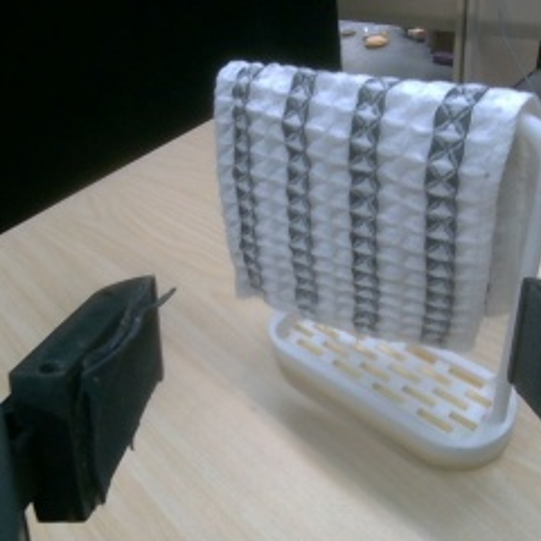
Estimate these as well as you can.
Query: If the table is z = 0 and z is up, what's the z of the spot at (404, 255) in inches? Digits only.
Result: 5.2
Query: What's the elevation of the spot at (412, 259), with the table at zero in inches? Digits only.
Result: 5.1
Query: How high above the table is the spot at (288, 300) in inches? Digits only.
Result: 3.2
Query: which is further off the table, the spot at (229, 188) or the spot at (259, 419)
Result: spot at (229, 188)
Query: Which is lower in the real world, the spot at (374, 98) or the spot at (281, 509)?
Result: spot at (281, 509)
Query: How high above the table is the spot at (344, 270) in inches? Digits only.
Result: 4.4
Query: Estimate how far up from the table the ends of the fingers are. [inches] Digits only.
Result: 7.5
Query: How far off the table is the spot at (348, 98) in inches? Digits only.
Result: 7.6
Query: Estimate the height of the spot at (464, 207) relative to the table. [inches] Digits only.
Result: 6.4
